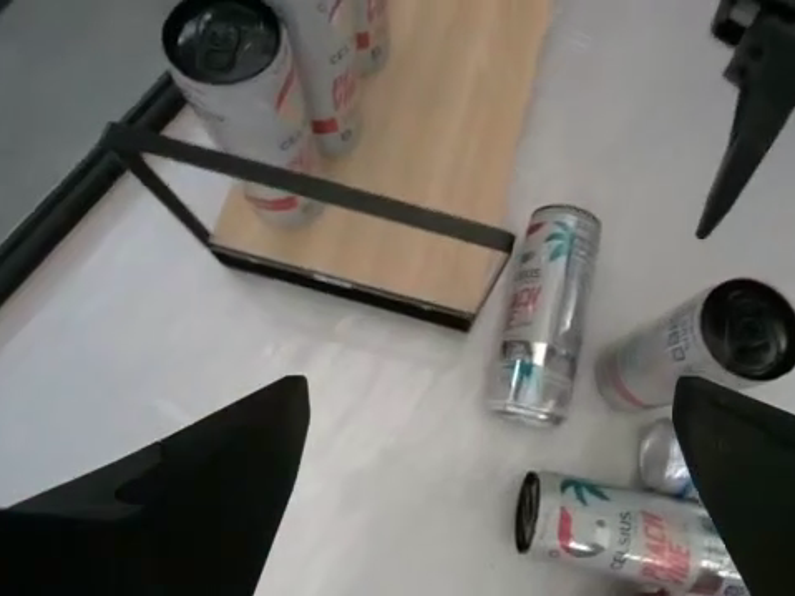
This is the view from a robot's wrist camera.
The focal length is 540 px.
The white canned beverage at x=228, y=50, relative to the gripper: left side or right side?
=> Left, no doubt.
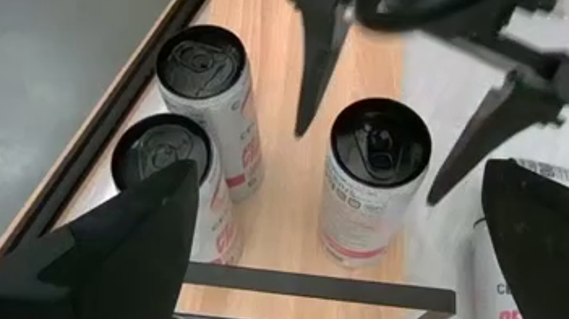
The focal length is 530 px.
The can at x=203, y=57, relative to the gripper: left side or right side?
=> Left, no doubt.
